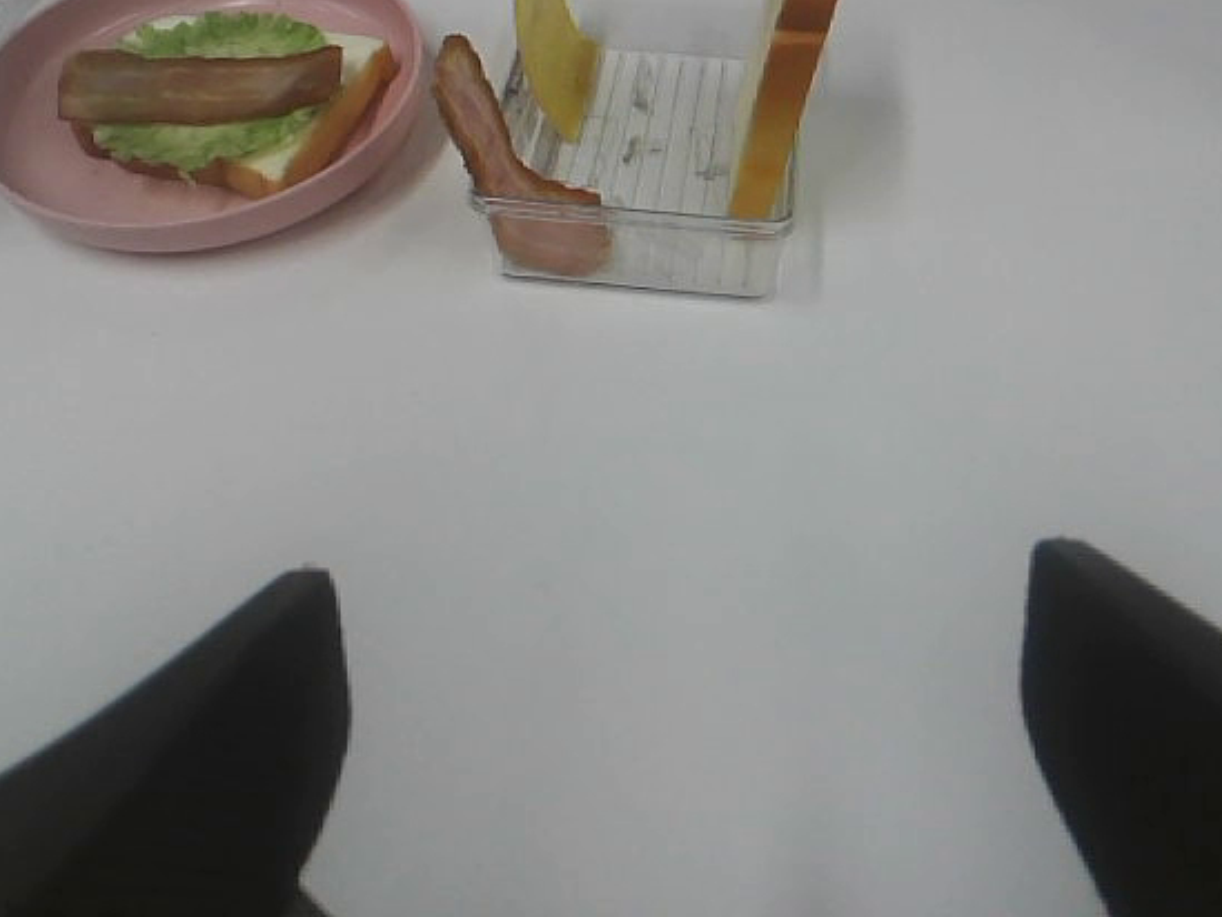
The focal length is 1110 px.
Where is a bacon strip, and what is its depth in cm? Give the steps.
Position in the image: (105, 83)
Edges: (58, 87), (336, 85)
Size in the image = √((336 - 58)² + (87 - 85)²) = 278 px
Physical size ≈ 12.4 cm
Distance from the camera = focal length · physical size / size in the image = 1110 · 12.4 / 278 = 49.5 cm
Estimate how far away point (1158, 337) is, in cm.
46.6
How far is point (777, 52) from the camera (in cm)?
42.6
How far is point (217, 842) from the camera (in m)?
0.09
